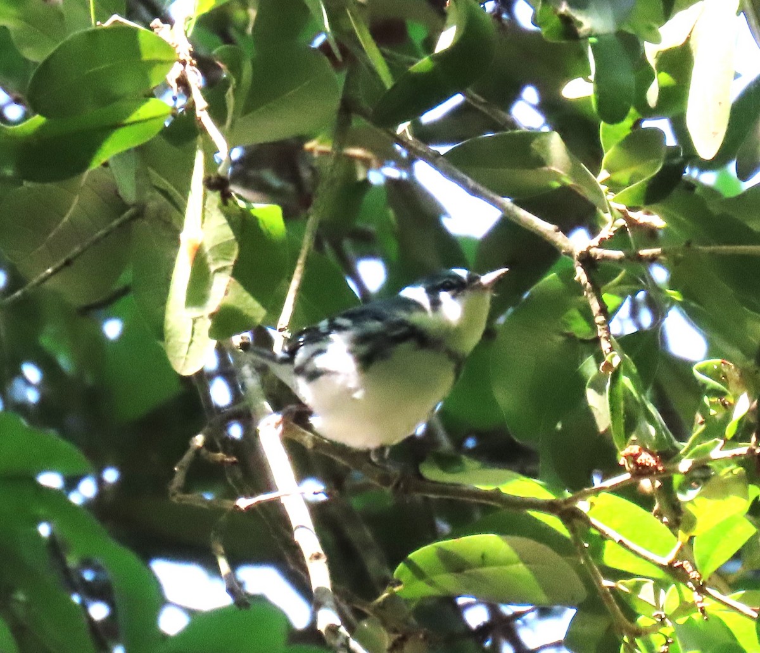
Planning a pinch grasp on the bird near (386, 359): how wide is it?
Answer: 0.051 meters
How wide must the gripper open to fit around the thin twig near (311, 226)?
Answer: 0.003 meters
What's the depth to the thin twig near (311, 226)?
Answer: 0.508 meters
